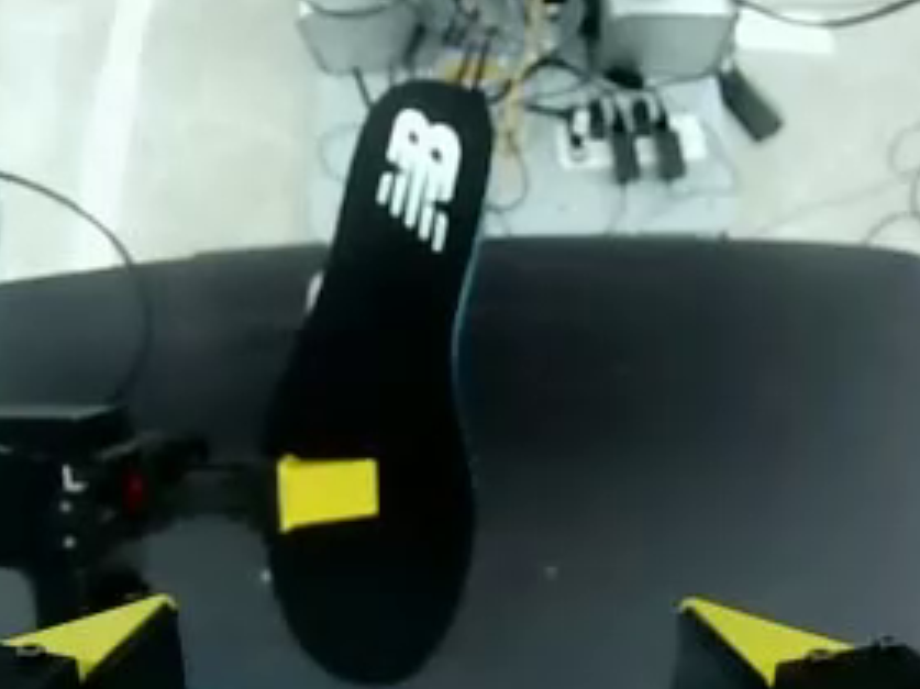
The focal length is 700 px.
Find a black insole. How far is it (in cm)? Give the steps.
Pixel: (370, 591)
Edge pixels: (281, 376), (452, 385)
Size in the image = √((452 - 281)² + (385 - 376)²) = 171 px
Physical size ≈ 6.9 cm
Distance = focal length · physical size / size in the image = 700 · 6.9 / 171 = 28.2 cm
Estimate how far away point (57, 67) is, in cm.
158.6
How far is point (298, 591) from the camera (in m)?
0.27
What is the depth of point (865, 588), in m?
0.48
